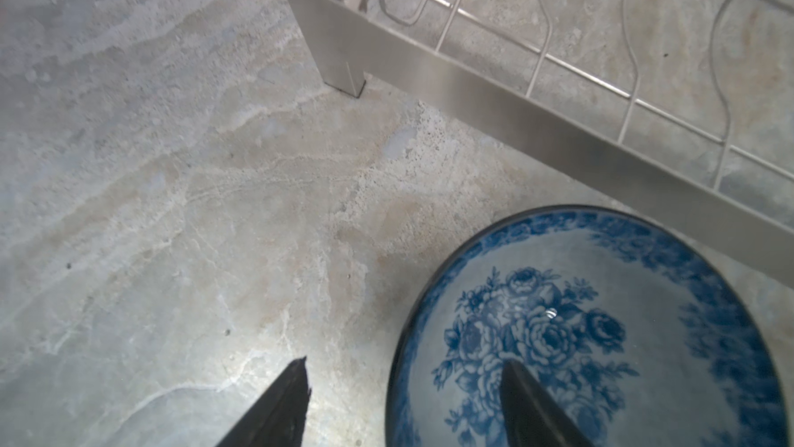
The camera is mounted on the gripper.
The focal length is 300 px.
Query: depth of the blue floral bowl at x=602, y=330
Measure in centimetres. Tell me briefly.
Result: It's 13.4 cm away.
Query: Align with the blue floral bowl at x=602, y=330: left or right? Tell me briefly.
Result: Right, that's it.
